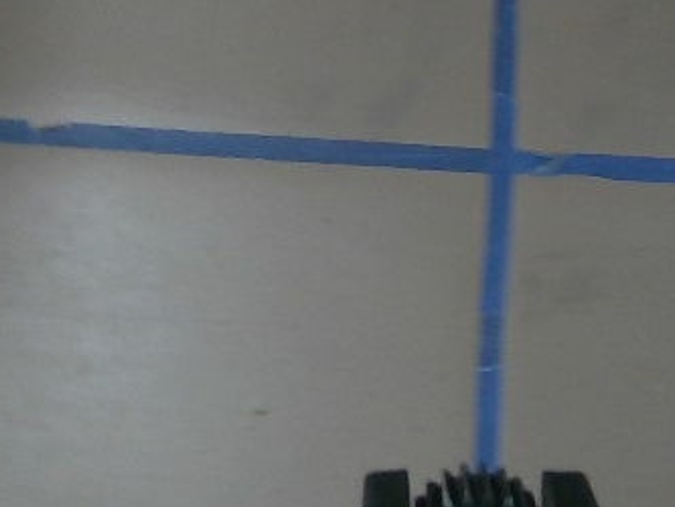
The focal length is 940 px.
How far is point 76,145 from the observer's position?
38.7 centimetres

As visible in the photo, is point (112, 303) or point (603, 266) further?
point (112, 303)

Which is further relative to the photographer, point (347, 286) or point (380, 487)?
point (347, 286)

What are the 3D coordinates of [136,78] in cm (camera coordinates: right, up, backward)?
(-8.0, 7.0, -38.0)

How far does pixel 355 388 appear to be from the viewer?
1.285 ft

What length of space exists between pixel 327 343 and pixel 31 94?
15.6cm

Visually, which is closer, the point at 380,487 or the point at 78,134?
the point at 380,487

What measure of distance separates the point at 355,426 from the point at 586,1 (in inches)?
7.68

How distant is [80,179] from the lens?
1.278 ft

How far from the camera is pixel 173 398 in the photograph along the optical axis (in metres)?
0.40

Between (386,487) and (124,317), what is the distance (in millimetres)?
266

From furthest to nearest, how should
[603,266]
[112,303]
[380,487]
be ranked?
[112,303]
[603,266]
[380,487]

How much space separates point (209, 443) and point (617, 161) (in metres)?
0.20

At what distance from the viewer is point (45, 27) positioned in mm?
380

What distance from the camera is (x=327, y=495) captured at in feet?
1.31

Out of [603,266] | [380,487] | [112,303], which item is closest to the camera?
[380,487]

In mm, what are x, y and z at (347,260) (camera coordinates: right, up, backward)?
(4, -3, -383)

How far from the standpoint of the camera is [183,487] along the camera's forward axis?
16.03 inches

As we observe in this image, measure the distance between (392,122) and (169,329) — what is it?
4.92 inches

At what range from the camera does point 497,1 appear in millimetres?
359

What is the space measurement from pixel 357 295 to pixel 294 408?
0.06 m

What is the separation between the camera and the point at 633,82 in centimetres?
35.8

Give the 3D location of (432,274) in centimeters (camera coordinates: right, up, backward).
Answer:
(3.9, -0.9, -38.0)
